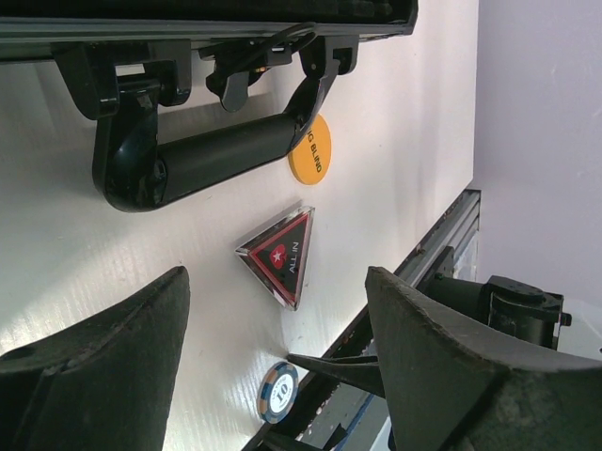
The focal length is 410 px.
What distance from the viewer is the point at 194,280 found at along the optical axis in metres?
0.199

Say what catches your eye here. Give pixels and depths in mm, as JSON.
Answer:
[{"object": "rail", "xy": [436, 249], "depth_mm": 557}, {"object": "blue chip", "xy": [278, 390], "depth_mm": 269}]

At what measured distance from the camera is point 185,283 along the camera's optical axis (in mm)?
138

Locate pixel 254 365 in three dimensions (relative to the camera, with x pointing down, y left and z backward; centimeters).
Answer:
(8.7, 2.9, -24.8)

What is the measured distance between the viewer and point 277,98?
0.238 m

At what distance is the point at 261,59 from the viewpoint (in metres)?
0.156

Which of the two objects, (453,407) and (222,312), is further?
(222,312)

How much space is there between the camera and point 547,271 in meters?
0.746

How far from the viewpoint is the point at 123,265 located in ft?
0.542

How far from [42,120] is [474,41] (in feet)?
2.101

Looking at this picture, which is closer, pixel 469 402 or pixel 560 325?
pixel 469 402

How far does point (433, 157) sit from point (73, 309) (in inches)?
17.60

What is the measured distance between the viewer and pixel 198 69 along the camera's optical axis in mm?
185

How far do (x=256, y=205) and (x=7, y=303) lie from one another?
13.1 cm

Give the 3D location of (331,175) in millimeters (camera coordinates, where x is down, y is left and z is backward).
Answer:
(-37, -22, -301)

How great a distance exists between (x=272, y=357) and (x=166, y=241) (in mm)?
121

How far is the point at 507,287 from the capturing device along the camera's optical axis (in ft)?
1.500
